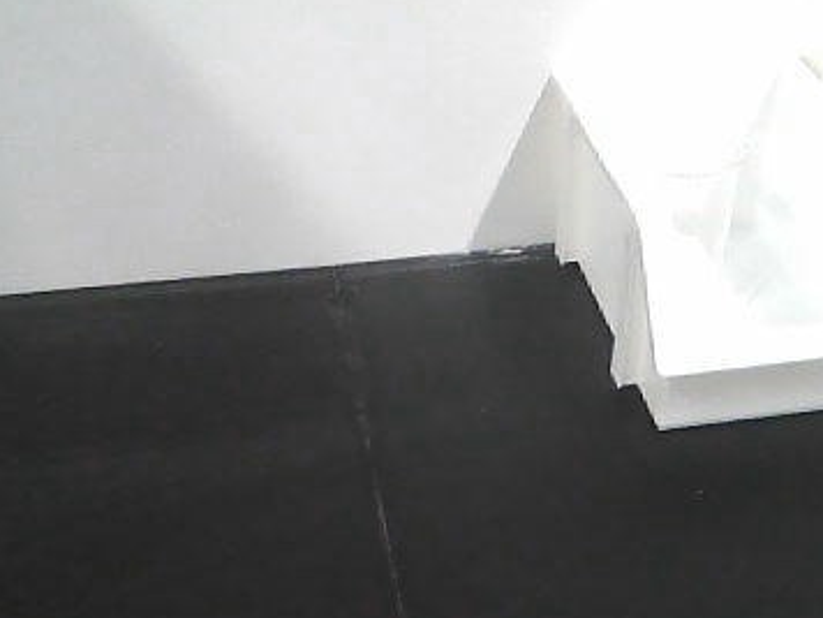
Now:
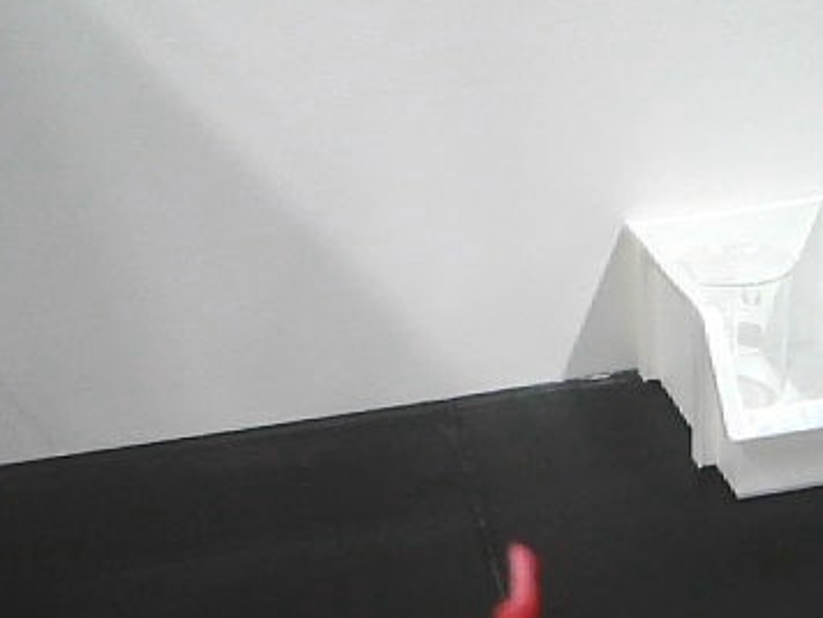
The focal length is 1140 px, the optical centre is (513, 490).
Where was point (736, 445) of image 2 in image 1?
[664, 379]
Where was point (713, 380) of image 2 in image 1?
[642, 291]
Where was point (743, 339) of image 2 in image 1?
[678, 227]
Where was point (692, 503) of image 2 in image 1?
[608, 432]
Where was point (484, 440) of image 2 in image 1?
[373, 328]
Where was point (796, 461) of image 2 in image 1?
[728, 394]
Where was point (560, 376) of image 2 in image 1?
[466, 246]
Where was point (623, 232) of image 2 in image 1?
[548, 85]
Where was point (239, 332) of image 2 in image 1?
[79, 173]
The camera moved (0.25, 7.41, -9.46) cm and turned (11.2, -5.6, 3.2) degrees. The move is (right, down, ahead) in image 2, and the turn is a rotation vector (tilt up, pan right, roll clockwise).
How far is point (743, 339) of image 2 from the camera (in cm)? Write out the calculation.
Match in image 1: (678, 227)
Lens distortion: small
Corrected for the turn = (678, 227) rotated by (-11.2, 5.6, -3.2) degrees = (779, 440)
Shift in y = 440 - 339 = 101 px
Pixels from centre = 440 - 490 = -50 px
Depth = (focal length * move down - pixels from centre * move ahead) / shift = (1140 * 7.41 - (-50) * (-9.46)) / 101 = (8447.4 - 473) / 101 = 7974.4 / 101 = 79.0 cm
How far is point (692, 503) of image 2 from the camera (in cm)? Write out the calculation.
Match in image 1: (608, 432)
Lens distortion: small
Corrected for the turn = (608, 432) rotated by (-11.2, 5.6, -3.2) degrees = (726, 648)
Shift in y = 648 - 503 = 145 px
Pixels from centre = 648 - 490 = 158 px
Depth = (focal length * move down - pixels from centre * move ahead) / shift = (1140 * 7.41 - 158 * (-9.46)) / 145 = (8447.4 - (-1494.68)) / 145 = 9942.08 / 145 = 68.6 cm
